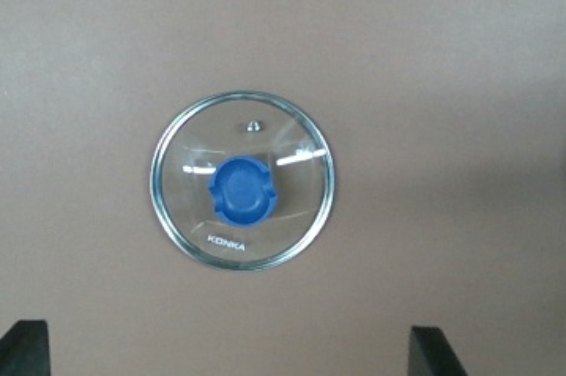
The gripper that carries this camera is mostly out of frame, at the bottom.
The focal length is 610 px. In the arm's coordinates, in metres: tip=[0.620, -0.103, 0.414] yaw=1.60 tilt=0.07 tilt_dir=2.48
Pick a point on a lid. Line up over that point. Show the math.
Lid: pixel (243, 180)
Spot straight below the gripper: (238, 189)
Error right in the picture ≈ 0.004 m
Error up in the picture ≈ 0.008 m
Picture right, in the arm's axes = (cos(yaw), sin(yaw)) = (cos(1.60), sin(1.60)) = (-0.029, 1.000)
Picture up, in the arm's axes = (-sin(yaw), cos(yaw)) = (-1.000, -0.029)
Move = error right × picture right + error up × picture up = 0.004 × (-0.029, 1.000) + 0.008 × (-1.000, -0.029) = (-0.008, 0.004) m
Target = tip + move = (0.620, -0.103) + (-0.008, 0.004) = (0.612, -0.099) m
Distance to move = √((-0.008)² + 0.004²) = 0.009 m
Already lined up (within 0.02 m)? 0.009 < 0.02, so yes
